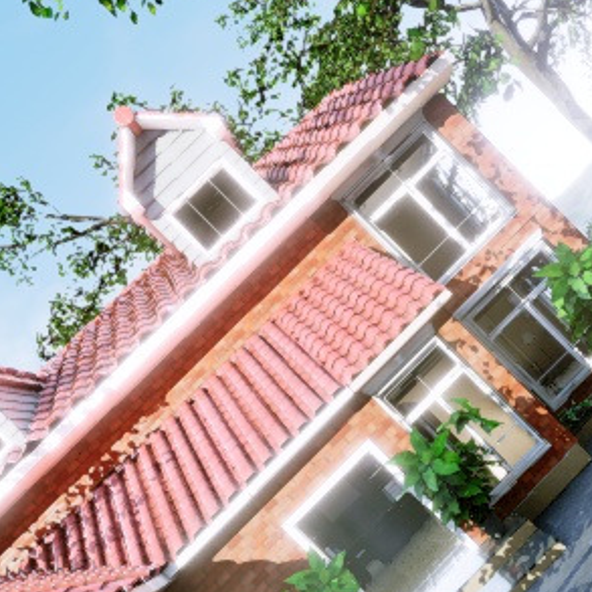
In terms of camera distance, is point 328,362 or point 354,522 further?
point 354,522

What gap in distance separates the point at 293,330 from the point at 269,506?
3.10 metres

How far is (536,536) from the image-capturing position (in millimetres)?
7326

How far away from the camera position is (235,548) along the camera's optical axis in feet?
29.6

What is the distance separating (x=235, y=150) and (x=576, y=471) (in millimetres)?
8600

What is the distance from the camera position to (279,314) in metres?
11.8

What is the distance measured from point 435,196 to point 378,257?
599cm

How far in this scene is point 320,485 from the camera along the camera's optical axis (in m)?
9.05

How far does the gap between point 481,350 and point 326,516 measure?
1291cm

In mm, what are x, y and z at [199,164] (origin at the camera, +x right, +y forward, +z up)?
(-1554, 12654, 2183)

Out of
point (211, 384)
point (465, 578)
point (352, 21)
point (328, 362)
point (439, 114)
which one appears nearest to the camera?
point (465, 578)

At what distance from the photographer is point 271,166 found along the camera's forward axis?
15.0m

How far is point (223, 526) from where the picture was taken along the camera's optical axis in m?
9.02

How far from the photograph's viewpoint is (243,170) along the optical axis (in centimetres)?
1251

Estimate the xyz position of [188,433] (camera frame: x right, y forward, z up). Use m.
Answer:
(-1.71, 11.03, -2.31)

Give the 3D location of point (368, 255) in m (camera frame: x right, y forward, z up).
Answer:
(1.26, 11.11, 0.64)

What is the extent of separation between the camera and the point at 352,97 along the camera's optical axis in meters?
14.3

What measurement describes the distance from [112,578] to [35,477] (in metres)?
3.77

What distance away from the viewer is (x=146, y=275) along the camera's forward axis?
1606 centimetres

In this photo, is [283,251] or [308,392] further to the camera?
[283,251]

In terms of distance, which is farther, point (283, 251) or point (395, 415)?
point (283, 251)

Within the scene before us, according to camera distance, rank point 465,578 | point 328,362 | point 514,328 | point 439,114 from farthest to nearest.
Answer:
1. point 514,328
2. point 439,114
3. point 328,362
4. point 465,578

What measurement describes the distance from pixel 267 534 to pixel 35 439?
441 centimetres
